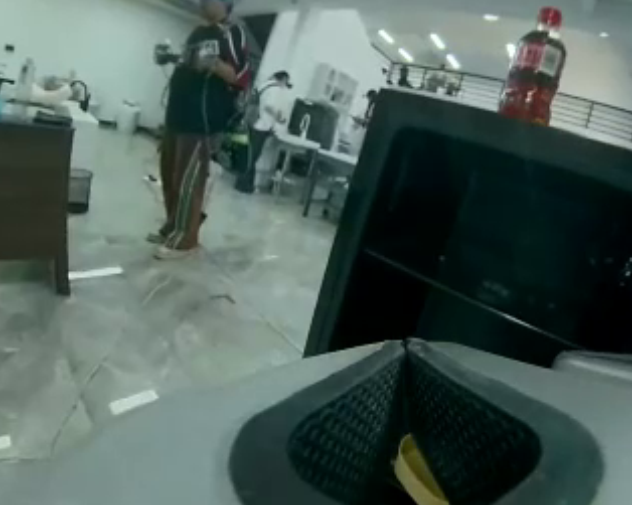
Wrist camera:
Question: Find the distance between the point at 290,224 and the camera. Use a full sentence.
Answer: As far as I can tell, the point at 290,224 is 2.71 metres from the camera.

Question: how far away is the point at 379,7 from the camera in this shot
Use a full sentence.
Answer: The distance between the lens and the point at 379,7 is 2.39 metres.

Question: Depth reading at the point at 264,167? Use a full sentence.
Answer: The camera sees the point at 264,167 at a depth of 3.31 metres.

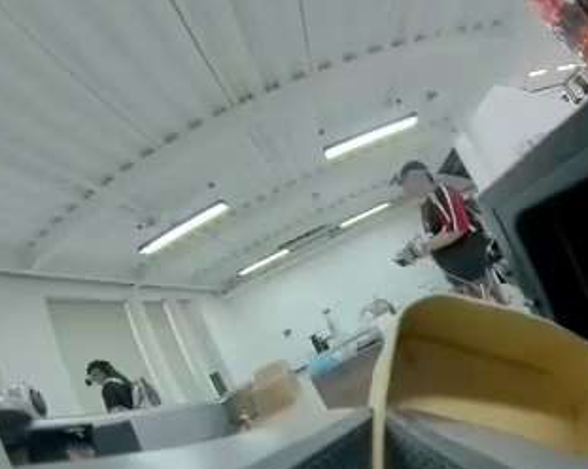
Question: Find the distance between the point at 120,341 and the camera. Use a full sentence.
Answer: As far as I can tell, the point at 120,341 is 3.57 metres from the camera.

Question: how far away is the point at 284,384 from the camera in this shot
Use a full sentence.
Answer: The distance between the lens and the point at 284,384 is 3.76 metres.

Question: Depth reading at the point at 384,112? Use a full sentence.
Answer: The camera sees the point at 384,112 at a depth of 2.94 metres.

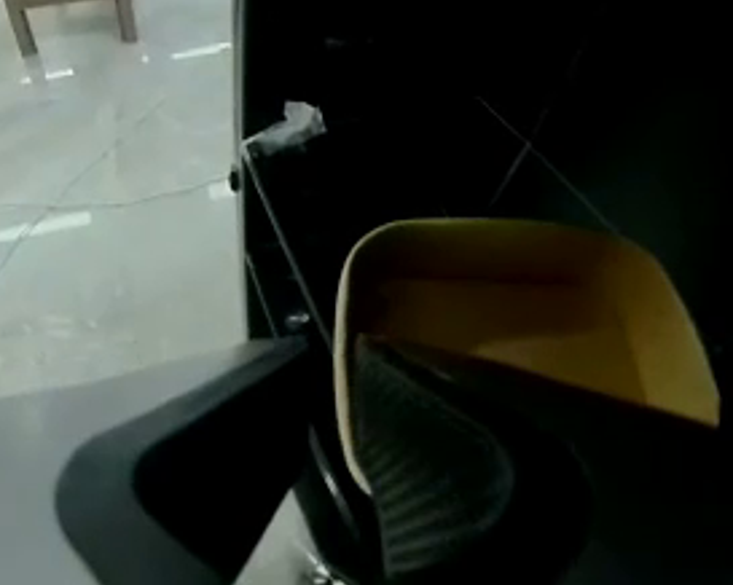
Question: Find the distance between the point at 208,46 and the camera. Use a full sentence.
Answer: As far as I can tell, the point at 208,46 is 1.11 metres from the camera.

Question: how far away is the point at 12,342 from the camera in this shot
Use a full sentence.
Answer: The distance between the lens and the point at 12,342 is 0.60 metres.

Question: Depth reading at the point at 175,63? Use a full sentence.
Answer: The camera sees the point at 175,63 at a depth of 1.03 metres.

